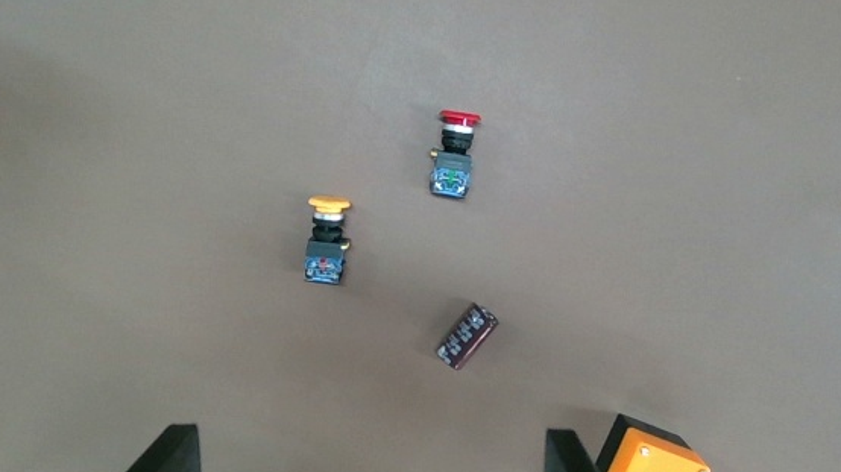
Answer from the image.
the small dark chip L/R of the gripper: Right.
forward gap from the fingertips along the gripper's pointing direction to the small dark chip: 388mm.
